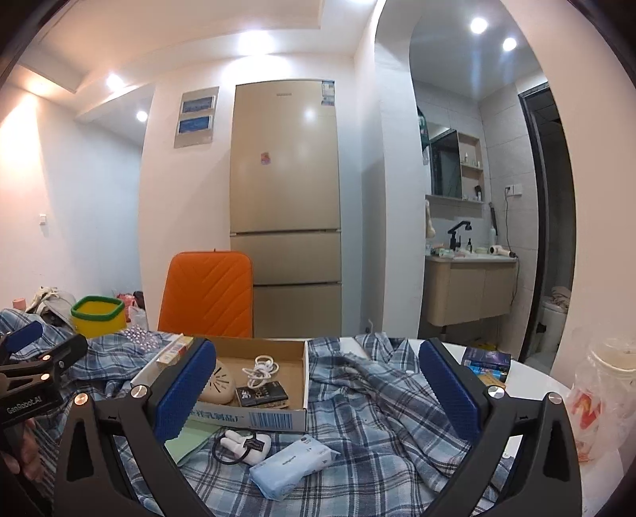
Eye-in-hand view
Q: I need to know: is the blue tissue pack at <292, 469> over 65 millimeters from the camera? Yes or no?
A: yes
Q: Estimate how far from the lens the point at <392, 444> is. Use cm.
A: ~21.2 centimeters
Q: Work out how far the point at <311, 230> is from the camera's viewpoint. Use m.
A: ~1.100 meters
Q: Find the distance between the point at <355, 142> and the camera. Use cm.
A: ~155.3 centimeters
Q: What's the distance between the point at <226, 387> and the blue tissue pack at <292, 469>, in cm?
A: ~16.9 centimeters
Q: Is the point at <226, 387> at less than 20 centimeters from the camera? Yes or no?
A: no
